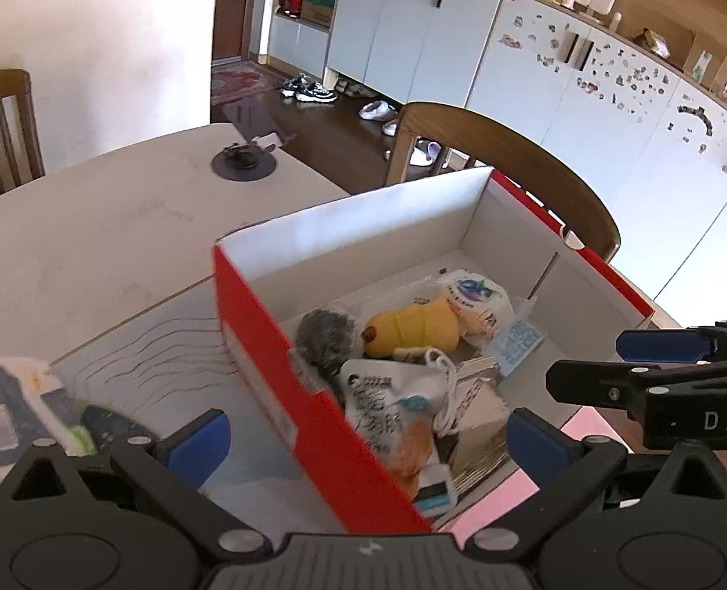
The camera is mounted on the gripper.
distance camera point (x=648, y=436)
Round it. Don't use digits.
eleven centimetres
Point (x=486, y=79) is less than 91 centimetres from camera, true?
no
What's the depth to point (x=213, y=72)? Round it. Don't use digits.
two hundred fifty-four centimetres
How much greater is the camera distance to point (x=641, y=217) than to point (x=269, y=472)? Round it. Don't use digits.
one hundred twenty-six centimetres
